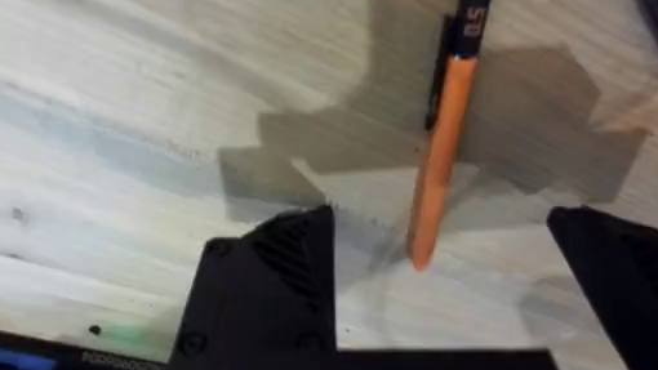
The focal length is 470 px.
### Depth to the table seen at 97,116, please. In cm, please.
The table seen at 97,116 appears at a camera distance of 17.5 cm.

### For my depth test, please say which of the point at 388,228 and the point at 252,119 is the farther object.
Seen from the camera, of the point at 388,228 and the point at 252,119 the further one is the point at 388,228.

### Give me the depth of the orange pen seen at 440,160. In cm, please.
The orange pen seen at 440,160 appears at a camera distance of 19.0 cm.

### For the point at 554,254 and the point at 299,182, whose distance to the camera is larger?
Between the point at 299,182 and the point at 554,254, the one that lies farther from the camera is the point at 554,254.

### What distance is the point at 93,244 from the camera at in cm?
From the viewpoint of this photo, the point at 93,244 is 21.4 cm away.

